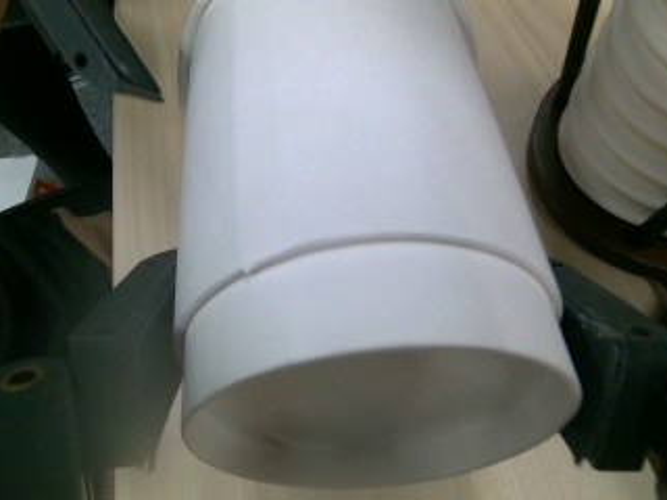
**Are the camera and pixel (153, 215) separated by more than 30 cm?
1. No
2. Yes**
1. No

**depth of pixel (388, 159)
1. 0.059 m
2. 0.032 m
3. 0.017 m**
1. 0.059 m

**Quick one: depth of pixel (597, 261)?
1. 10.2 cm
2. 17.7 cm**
2. 17.7 cm

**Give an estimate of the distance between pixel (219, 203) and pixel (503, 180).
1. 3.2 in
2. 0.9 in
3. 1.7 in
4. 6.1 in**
3. 1.7 in

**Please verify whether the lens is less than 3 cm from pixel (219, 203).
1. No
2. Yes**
1. No

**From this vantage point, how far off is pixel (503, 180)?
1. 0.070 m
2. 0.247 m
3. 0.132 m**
1. 0.070 m

